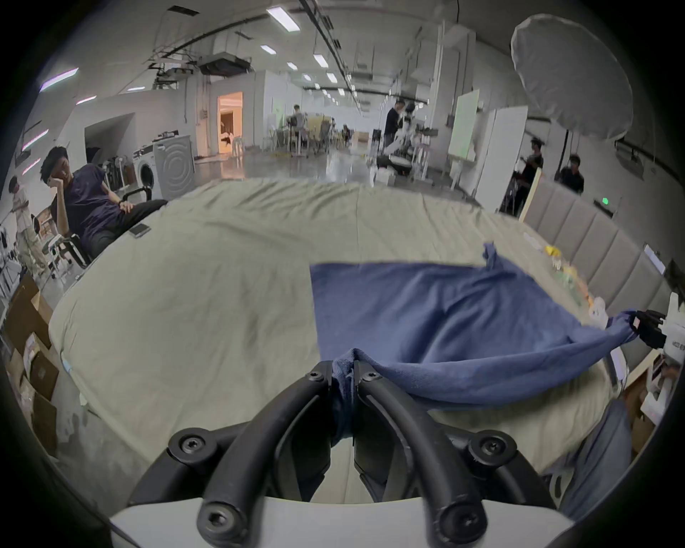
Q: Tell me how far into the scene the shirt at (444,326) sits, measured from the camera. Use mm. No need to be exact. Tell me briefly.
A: Roughly 304 mm.
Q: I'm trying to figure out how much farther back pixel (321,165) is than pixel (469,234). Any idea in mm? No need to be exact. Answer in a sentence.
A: Pixel (321,165) is 3189 mm farther back.
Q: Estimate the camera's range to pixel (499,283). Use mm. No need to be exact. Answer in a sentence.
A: That's 406 mm.
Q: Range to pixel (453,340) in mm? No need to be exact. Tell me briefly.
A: Approximately 279 mm.
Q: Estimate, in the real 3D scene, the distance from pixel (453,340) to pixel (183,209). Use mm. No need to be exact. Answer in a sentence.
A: The distance is about 947 mm.
